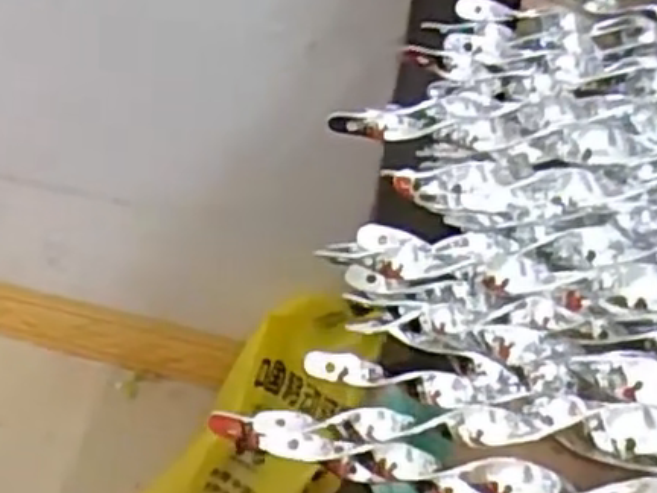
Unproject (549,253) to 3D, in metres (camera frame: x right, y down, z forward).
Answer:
(0.075, 0.003, 0.352)

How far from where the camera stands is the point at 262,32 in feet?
2.404

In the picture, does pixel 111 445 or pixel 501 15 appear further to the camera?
pixel 111 445

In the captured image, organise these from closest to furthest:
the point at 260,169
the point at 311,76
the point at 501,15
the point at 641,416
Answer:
the point at 641,416 → the point at 501,15 → the point at 311,76 → the point at 260,169

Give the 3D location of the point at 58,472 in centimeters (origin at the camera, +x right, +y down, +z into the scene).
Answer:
(-32.7, 27.5, 111.1)

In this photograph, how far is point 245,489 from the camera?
0.988 meters

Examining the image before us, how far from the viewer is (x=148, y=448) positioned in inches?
44.08

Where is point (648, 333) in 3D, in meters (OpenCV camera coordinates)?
(0.106, 0.030, 0.346)

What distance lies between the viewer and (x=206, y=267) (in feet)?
3.261

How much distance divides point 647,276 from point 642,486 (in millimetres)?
66

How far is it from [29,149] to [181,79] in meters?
0.192

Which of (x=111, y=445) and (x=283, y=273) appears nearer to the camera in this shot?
(x=283, y=273)

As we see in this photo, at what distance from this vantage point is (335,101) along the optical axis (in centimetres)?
75.8

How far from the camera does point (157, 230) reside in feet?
3.141

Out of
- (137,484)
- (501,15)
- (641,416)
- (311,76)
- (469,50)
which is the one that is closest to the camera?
(641,416)

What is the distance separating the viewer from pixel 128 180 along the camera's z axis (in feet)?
2.942

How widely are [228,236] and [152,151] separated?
0.137m

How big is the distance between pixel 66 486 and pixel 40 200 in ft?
1.221

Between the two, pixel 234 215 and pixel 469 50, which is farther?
pixel 234 215

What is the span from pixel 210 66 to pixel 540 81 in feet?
1.318

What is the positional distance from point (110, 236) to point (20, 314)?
0.268 meters

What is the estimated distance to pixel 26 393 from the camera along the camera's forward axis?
115.3cm

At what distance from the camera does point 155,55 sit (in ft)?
2.537
